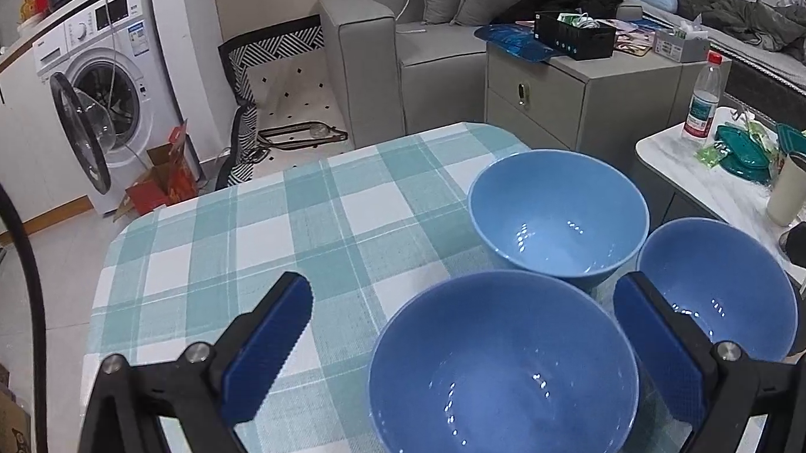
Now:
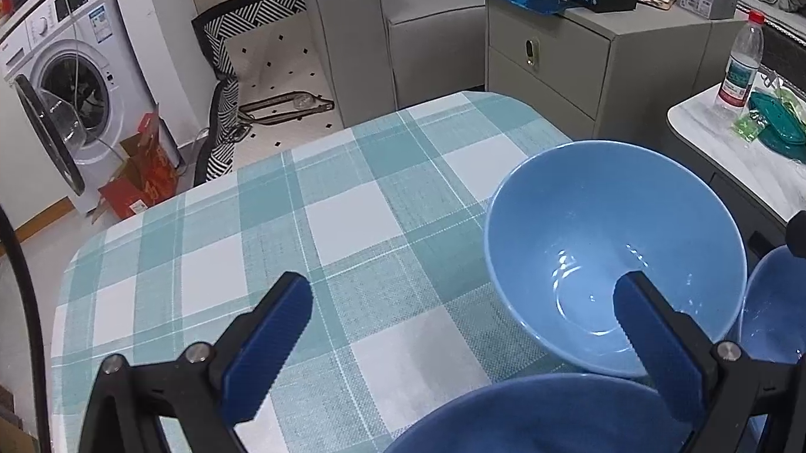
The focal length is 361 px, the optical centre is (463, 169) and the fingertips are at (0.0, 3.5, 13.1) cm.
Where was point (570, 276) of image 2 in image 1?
[528, 239]
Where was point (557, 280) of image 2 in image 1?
[521, 242]
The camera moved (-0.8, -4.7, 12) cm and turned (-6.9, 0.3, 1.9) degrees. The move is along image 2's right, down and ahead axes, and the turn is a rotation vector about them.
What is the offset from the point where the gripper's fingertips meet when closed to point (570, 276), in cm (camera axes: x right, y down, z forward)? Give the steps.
Same point in image 1: (528, 239)
Lens distortion: small
With the camera's turn undone = (528, 239) rotated by (6.9, -0.3, -1.9) degrees = (527, 193)
Parallax in y = 193 - 276 = -83 px
Pixels from centre = 193 - 169 = 24 px
Depth = (focal length × move down - pixels from centre × move ahead) / parallax = (361 × (-4.7) - 24 × 12) / (-83) = (-1696.7 - 288) / (-83) = -1984.7 / (-83) = 23.9 cm
Right of the camera ≈ 7.5 cm
Down from the camera ≈ 7.6 cm
From the fingertips = (right, down, depth) - fingertips = (7.5, 7.6, 23.9) - (0.0, 3.5, 13.1) = (7.5, 4.1, 10.8) cm
If I closed now, would that point be between the fingertips? no
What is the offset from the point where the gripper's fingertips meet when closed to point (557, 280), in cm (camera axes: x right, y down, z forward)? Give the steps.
Same point in image 1: (521, 242)
Lens distortion: small
With the camera's turn undone = (521, 242) rotated by (6.9, -0.3, -1.9) degrees = (520, 196)
Parallax in y = 196 - 280 = -84 px
Pixels from centre = 196 - 169 = 27 px
Depth = (focal length × move down - pixels from centre × move ahead) / parallax = (361 × (-4.7) - 27 × 12) / (-84) = (-1696.7 - 324) / (-84) = -2020.7 / (-84) = 24.1 cm
Right of the camera ≈ 6.6 cm
Down from the camera ≈ 7.8 cm
From the fingertips = (right, down, depth) - fingertips = (6.6, 7.8, 24.1) - (0.0, 3.5, 13.1) = (6.6, 4.3, 11.0) cm
If I closed now, would that point be between the fingertips? no
